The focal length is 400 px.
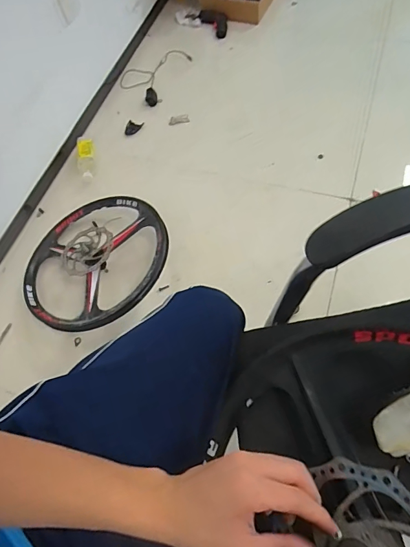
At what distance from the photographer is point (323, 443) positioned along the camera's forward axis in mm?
427

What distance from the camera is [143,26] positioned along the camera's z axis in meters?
1.697

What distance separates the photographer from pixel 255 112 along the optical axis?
1.412 meters

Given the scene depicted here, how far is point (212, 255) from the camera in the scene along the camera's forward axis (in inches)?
46.14

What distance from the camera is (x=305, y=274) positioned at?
17.83 inches

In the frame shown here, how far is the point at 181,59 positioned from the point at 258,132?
51.6cm

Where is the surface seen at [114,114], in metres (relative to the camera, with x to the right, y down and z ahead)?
(-0.327, -0.578, 1.459)

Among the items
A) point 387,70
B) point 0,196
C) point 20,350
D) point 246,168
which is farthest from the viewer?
point 387,70

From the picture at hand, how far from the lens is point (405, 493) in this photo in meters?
0.324

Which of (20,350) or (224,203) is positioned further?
(224,203)

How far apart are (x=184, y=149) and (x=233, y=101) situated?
0.267m

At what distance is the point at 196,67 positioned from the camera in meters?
1.594

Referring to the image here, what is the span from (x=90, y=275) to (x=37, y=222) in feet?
1.220

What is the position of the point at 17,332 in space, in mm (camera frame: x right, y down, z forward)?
(-499, 156, 1073)

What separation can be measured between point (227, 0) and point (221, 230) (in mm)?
1032

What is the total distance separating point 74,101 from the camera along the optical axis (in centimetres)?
138.6

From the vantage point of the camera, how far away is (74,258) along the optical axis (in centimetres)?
109.2

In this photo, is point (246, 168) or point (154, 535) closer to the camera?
point (154, 535)

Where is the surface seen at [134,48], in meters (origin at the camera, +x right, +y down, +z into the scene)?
(-0.289, -0.916, 1.642)

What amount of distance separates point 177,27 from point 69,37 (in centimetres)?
58.5

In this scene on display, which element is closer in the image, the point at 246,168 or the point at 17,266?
the point at 17,266

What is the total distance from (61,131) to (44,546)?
1.248 meters

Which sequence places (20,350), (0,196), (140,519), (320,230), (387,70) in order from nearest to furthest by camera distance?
1. (140,519)
2. (320,230)
3. (20,350)
4. (0,196)
5. (387,70)
